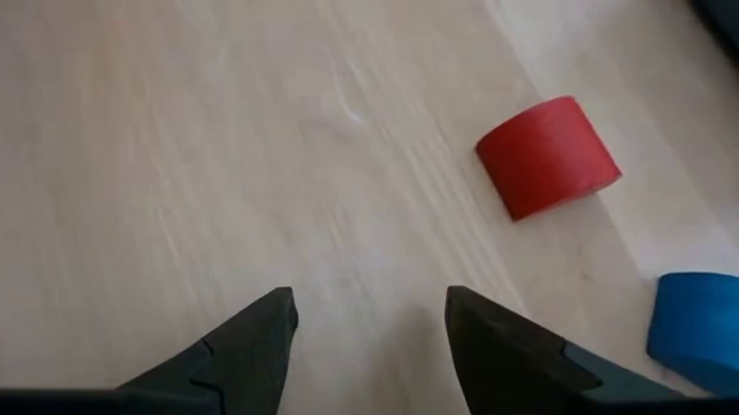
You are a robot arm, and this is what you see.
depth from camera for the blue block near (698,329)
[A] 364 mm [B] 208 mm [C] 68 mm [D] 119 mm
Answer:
D
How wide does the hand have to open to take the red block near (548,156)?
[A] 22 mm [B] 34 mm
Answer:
B
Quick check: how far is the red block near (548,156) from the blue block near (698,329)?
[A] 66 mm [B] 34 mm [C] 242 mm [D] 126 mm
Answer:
A
